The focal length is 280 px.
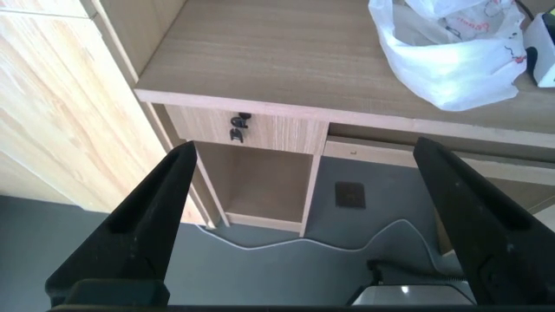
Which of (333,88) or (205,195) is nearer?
(333,88)

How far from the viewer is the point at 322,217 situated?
1.091 metres

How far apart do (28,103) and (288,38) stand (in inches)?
19.67

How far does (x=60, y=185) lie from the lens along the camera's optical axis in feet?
2.789

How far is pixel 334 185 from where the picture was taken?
116.3 centimetres

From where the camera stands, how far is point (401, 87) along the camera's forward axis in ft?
1.514

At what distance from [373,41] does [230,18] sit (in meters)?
0.277

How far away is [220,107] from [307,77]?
149mm

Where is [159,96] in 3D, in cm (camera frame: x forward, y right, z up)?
(45.7, -19.3, 11.0)

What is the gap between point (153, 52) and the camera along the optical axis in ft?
1.622

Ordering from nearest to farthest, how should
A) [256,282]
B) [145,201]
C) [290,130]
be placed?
[145,201] < [290,130] < [256,282]

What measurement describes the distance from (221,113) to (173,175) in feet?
1.298

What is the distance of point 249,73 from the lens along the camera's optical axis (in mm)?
472

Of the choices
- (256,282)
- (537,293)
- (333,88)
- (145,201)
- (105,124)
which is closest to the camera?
(537,293)

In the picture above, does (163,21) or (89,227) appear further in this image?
(89,227)

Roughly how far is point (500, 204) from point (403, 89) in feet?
1.356

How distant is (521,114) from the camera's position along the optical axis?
43.8 cm

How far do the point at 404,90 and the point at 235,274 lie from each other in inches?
31.66

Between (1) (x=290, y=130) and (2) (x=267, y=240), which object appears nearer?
(1) (x=290, y=130)

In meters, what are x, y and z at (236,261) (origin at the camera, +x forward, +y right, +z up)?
(1.007, -0.153, -0.338)

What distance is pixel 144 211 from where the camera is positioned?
0.309 ft

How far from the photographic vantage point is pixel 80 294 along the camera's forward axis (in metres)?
0.064

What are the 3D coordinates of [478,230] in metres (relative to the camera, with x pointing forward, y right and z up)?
(0.089, 0.062, -0.020)
